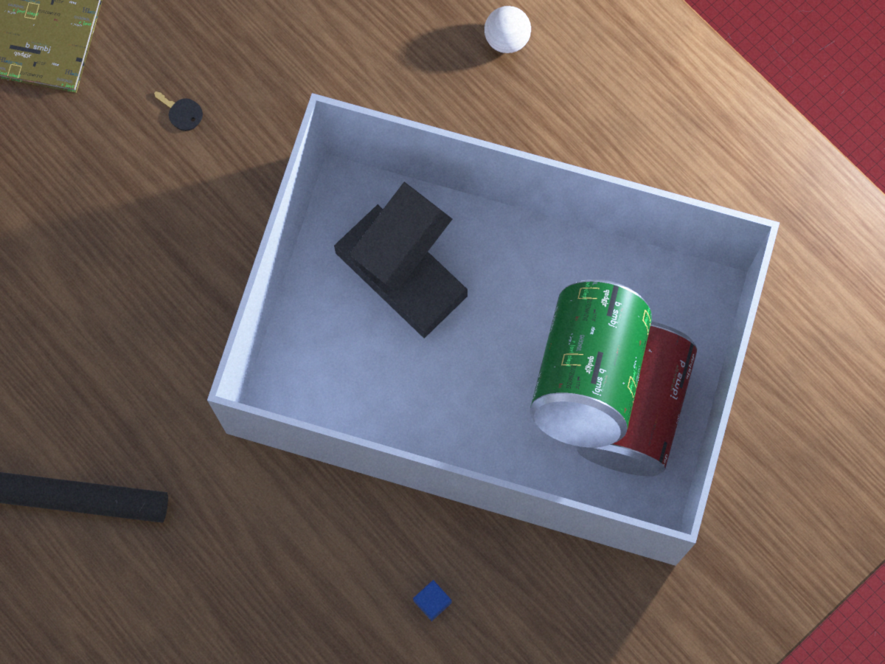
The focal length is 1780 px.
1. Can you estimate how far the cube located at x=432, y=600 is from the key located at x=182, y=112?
About 0.47 m
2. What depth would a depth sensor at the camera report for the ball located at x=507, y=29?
About 1.51 m
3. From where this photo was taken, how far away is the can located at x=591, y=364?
About 1.32 m
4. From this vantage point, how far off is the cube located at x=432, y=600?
About 1.40 m
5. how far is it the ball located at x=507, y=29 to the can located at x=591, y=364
About 0.35 m
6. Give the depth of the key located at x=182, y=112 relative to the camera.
About 1.53 m
